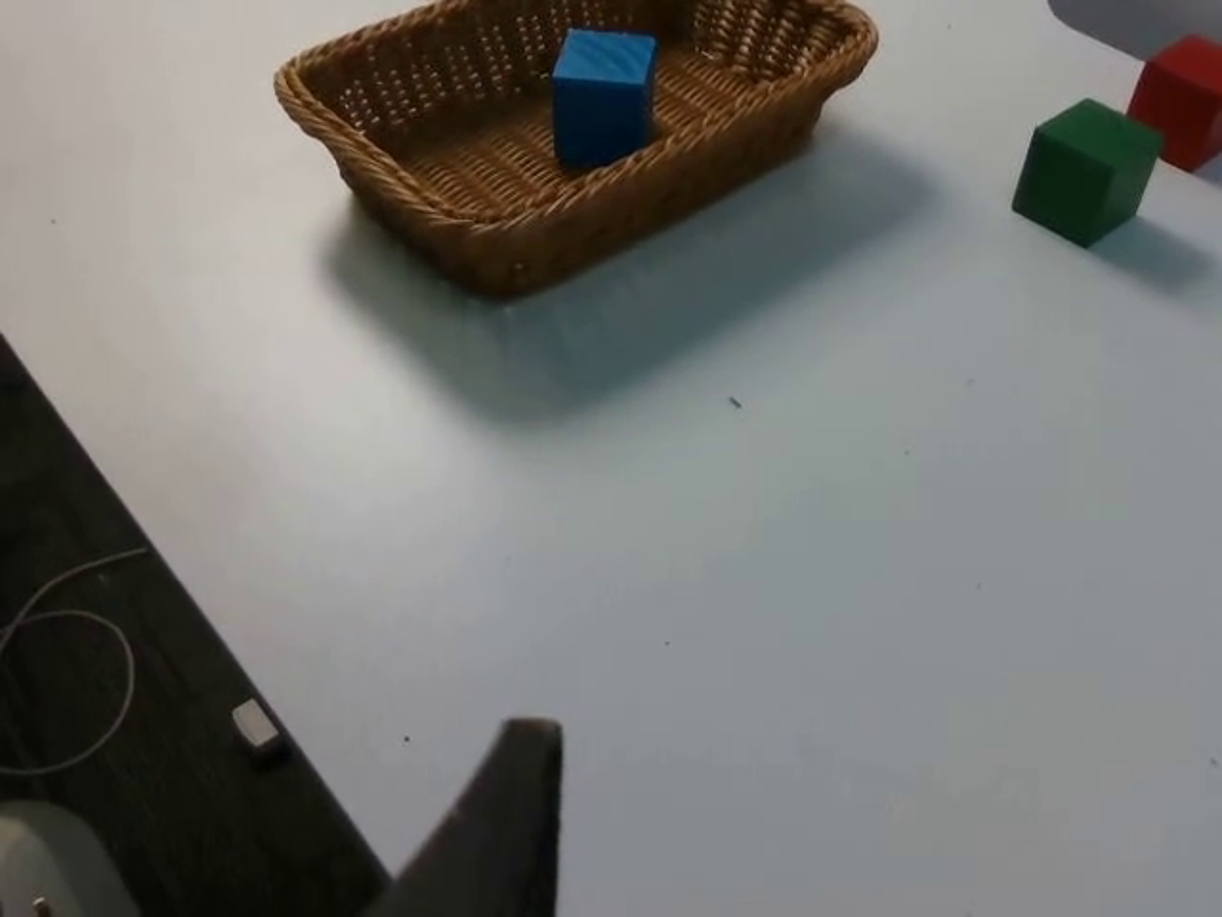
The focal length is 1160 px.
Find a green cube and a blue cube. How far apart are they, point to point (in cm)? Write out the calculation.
Green cube: pixel (1087, 169), depth ≈ 60.5 cm
Blue cube: pixel (602, 92), depth ≈ 61.9 cm
Offset across the image ≈ 25.4 cm
Depth offset = 61.9 - 60.5 = 1.4 cm
Total distance = √(offset across the image² + depth offset²) = √(25.4² + 1.4²) = 25.4 cm
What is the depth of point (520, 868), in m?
0.09
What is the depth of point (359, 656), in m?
0.45
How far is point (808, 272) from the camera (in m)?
0.61
